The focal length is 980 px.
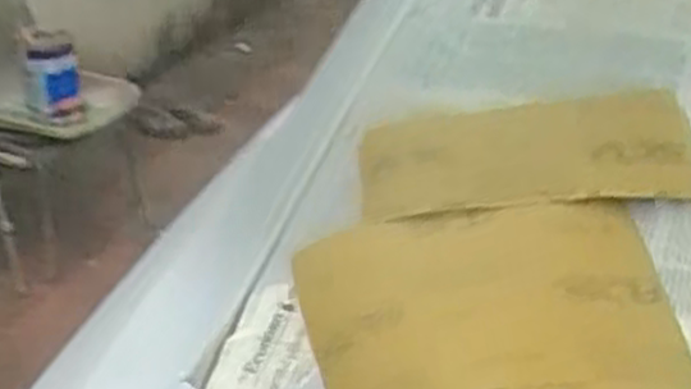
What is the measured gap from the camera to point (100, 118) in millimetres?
2732

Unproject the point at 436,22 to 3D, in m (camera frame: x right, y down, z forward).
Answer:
(0.075, -0.142, 0.822)

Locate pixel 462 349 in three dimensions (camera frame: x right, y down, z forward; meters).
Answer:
(0.065, 0.087, 0.552)

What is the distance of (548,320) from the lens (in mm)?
559

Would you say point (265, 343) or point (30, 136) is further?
point (30, 136)

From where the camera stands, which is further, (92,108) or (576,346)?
(92,108)

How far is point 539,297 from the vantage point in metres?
0.574

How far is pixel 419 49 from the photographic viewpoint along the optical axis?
0.810 m

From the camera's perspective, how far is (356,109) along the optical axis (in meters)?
0.792

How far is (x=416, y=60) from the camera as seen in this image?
0.805 m

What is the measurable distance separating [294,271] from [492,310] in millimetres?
147

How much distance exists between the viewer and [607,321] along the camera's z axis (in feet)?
1.866

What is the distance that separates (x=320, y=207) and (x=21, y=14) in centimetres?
212.4

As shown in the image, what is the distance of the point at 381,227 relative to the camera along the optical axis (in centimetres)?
66.4

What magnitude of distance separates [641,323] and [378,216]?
185 millimetres

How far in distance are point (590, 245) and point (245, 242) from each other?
245 mm

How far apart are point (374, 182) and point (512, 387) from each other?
21.4 centimetres

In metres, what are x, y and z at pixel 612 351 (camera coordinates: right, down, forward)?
(0.147, 0.087, 0.553)

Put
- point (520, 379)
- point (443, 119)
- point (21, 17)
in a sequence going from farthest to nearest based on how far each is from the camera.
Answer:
point (21, 17) → point (443, 119) → point (520, 379)

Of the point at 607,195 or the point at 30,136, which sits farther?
the point at 30,136

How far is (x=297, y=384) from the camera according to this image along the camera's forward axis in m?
0.599

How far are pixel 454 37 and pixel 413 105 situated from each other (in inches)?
3.09

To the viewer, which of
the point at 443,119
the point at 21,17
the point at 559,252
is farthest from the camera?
the point at 21,17
